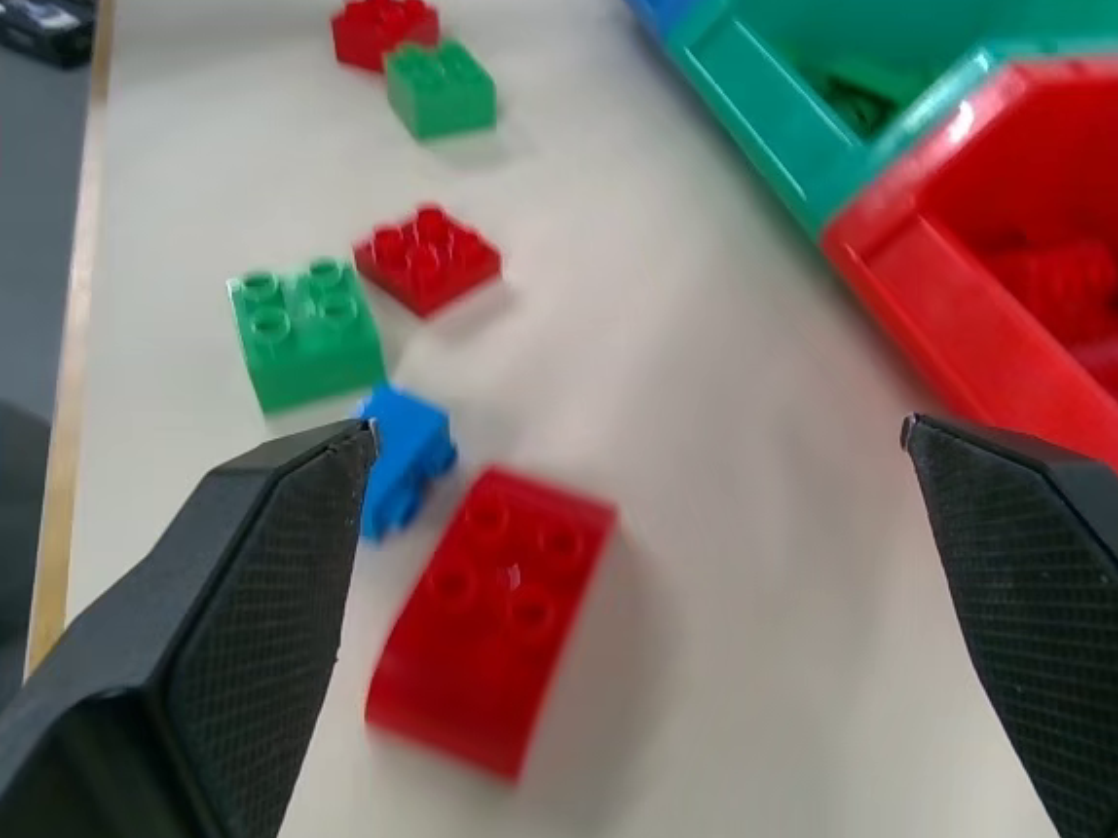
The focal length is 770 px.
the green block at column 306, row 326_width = 1.2 in
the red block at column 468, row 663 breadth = 1.2 in
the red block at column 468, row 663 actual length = 2.2 in
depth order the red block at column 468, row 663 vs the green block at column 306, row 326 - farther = The green block
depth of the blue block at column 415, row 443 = 6.8 in
